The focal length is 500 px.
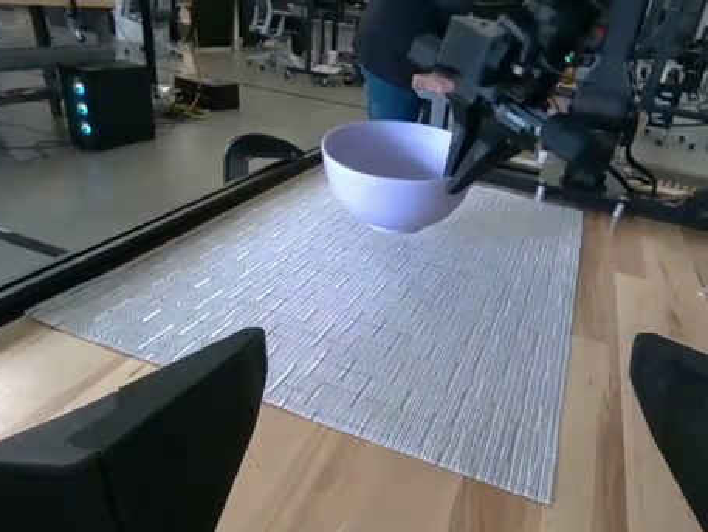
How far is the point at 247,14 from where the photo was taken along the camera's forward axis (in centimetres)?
522.3

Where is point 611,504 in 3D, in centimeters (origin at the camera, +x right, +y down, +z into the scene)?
(13.8, 12.9, 25.3)

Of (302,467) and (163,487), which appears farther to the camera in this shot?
(302,467)

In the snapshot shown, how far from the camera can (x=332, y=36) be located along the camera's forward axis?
514.4 cm

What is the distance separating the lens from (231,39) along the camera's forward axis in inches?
203.55

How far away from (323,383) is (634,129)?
21.46 inches

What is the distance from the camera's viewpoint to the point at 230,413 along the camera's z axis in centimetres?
9.1

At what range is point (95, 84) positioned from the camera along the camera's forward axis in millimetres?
3228

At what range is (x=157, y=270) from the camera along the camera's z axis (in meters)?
0.443

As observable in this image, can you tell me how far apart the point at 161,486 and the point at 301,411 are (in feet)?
0.793

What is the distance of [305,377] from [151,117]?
12.067ft

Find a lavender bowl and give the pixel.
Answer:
[392,171]

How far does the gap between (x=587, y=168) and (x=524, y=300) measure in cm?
13.8

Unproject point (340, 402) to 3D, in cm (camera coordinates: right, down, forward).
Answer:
(-0.8, 8.5, 31.5)

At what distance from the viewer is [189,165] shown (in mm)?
3252

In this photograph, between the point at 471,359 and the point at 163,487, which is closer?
the point at 163,487

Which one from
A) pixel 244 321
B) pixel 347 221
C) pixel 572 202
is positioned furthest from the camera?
pixel 572 202

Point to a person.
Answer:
(403, 33)

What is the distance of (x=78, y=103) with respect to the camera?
324.0cm
